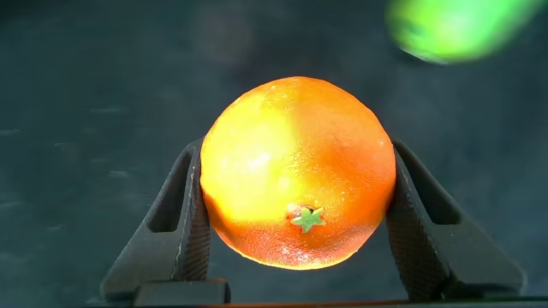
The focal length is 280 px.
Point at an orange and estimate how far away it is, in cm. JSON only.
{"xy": [297, 179], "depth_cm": 7.5}
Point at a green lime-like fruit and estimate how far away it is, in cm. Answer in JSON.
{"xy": [449, 31], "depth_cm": 15.2}
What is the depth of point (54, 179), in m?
0.182
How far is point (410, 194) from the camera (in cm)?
8.5
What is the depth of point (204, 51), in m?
0.174
